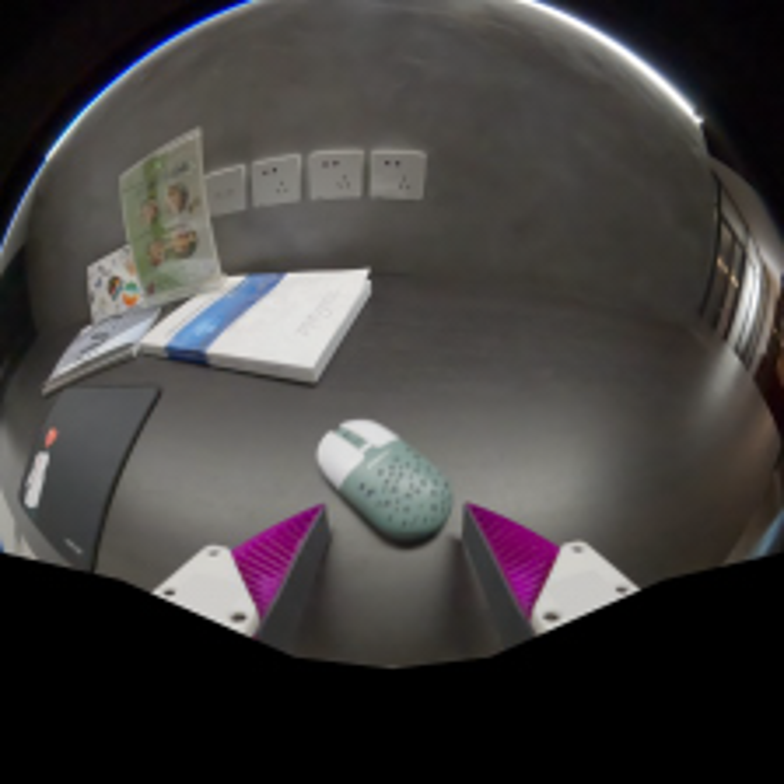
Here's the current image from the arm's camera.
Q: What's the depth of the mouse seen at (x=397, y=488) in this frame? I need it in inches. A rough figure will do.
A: 8 in.
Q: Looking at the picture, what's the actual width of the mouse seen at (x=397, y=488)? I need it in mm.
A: 59 mm.
